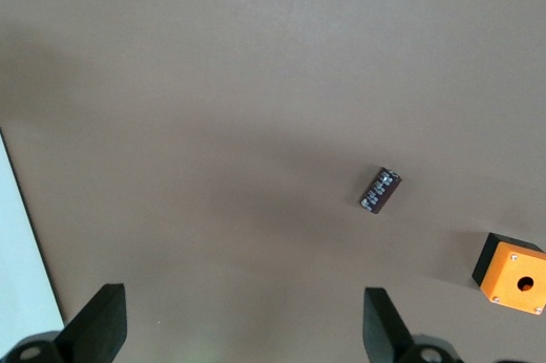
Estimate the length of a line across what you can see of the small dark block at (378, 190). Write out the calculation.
Actual size ≈ 6.4 cm
Edge pixels: (366, 209), (393, 171)
Apparent size = sqrt((393 - 366)^2 + (209 - 171)^2) = 47 px
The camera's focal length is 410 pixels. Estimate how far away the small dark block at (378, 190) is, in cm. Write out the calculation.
Depth = focal length * actual size / apparent size = 410 * 6.4 / 47 = 55.8 cm
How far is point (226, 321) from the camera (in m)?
0.651
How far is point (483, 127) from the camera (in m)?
0.556
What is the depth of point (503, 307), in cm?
61.1
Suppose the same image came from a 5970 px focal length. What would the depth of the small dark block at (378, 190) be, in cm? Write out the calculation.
Depth = focal length * actual size / apparent size = 5970 * 6.4 / 47 = 812.9 cm
